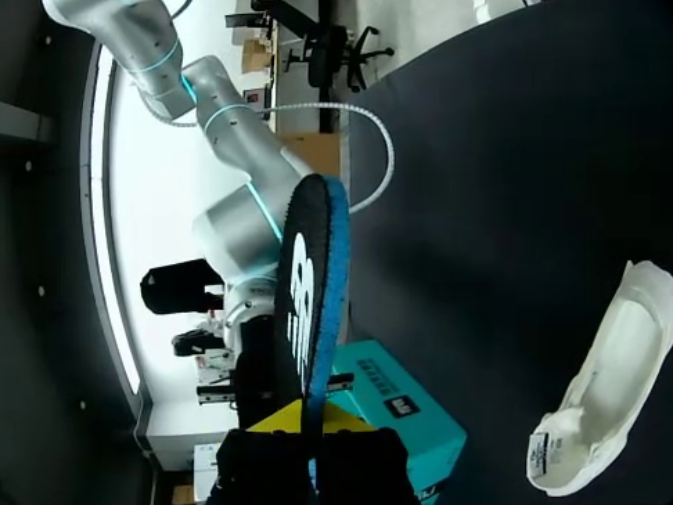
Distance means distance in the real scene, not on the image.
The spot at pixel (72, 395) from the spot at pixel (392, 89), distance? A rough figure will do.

approximately 3.9 m

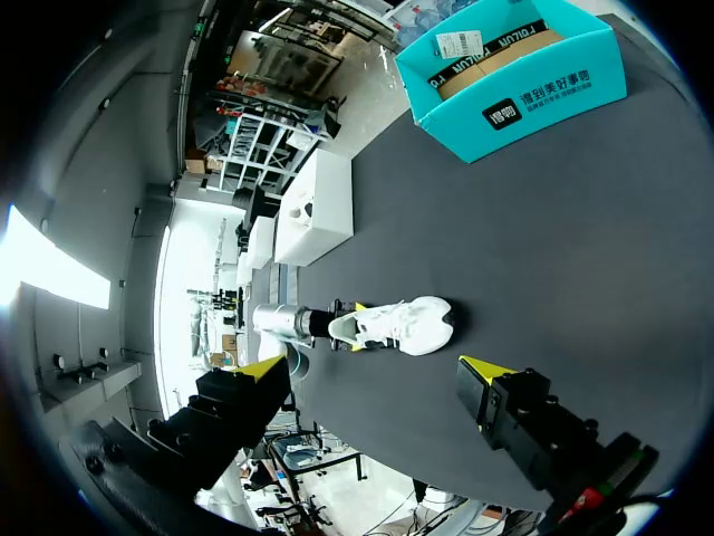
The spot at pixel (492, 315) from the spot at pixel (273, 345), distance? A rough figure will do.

approximately 0.6 m

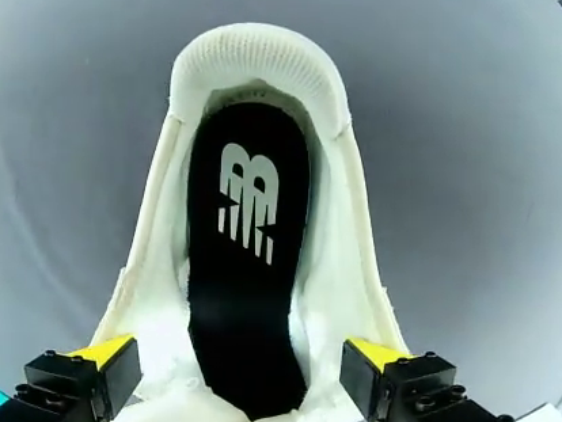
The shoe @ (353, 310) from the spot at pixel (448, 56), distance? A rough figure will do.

approximately 0.2 m

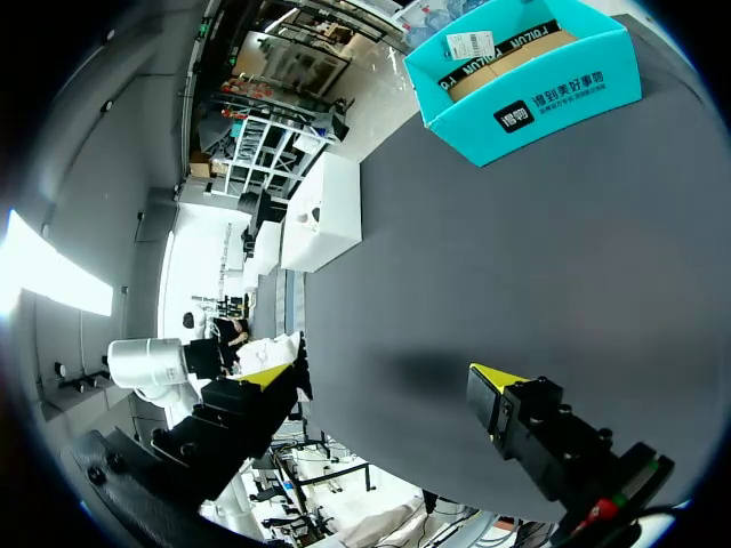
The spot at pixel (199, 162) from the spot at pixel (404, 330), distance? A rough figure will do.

approximately 4.9 m

